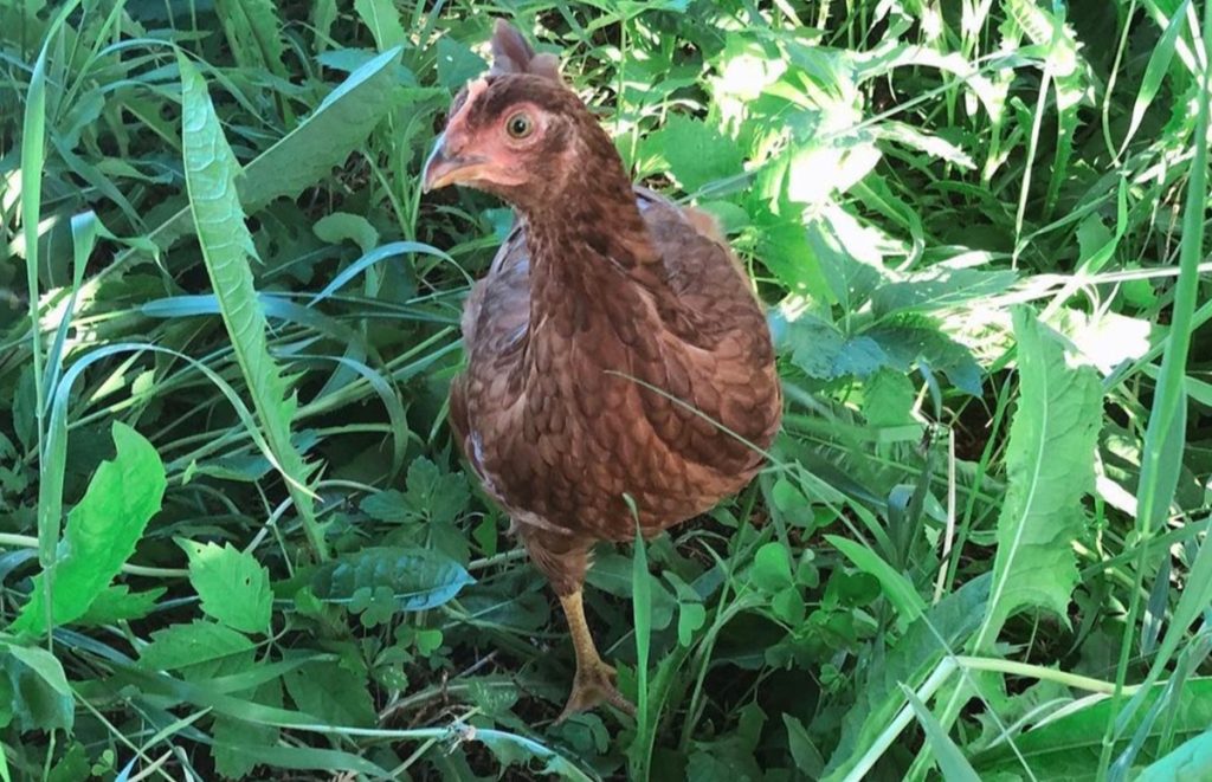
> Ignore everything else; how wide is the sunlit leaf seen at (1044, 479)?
About 4.1 centimeters.
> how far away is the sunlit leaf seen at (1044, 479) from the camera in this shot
About 80.0 centimeters.
